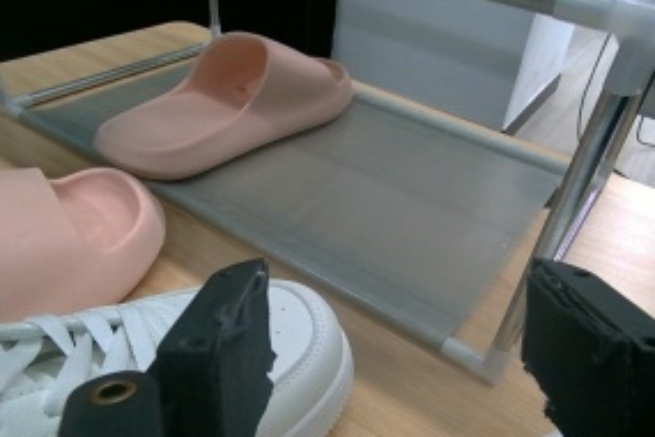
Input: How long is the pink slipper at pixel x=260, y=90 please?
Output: around 21.5 centimetres
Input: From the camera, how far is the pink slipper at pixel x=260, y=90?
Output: around 41.0 centimetres
